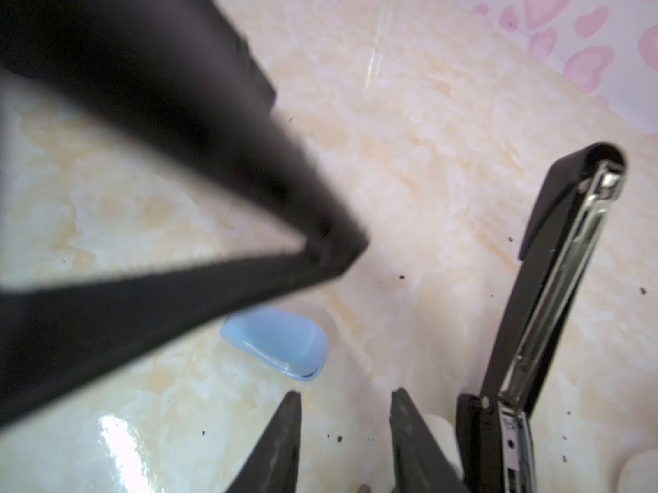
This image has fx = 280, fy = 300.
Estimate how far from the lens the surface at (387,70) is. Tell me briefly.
It's about 34.3cm away.
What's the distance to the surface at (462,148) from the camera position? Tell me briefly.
The camera is 29.0cm from the surface at (462,148).
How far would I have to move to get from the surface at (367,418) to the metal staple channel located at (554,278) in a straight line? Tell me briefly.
About 12.7cm.
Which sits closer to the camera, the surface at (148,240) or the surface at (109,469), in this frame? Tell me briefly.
Going with the surface at (109,469).
